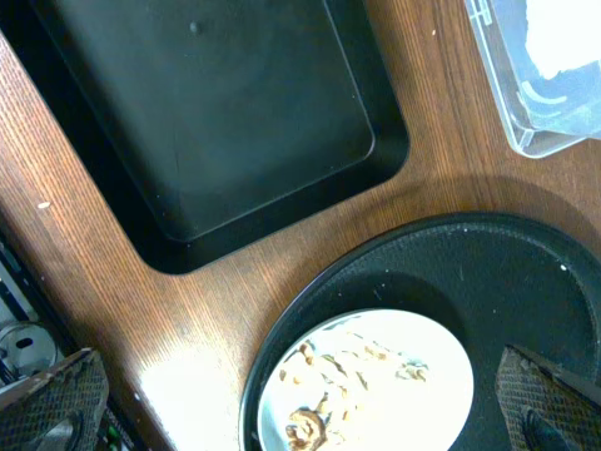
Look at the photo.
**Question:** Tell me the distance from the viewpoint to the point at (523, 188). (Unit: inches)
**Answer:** Maybe 13.0 inches.

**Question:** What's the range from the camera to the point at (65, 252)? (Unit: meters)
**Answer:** 0.286 meters, roughly.

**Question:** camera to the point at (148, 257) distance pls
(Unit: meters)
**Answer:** Roughly 0.263 meters from the viewpoint.

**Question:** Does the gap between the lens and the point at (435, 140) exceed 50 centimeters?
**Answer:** Nope.

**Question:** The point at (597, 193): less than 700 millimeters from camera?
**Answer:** Yep.

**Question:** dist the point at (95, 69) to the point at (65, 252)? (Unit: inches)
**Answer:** Looks like 5.0 inches.

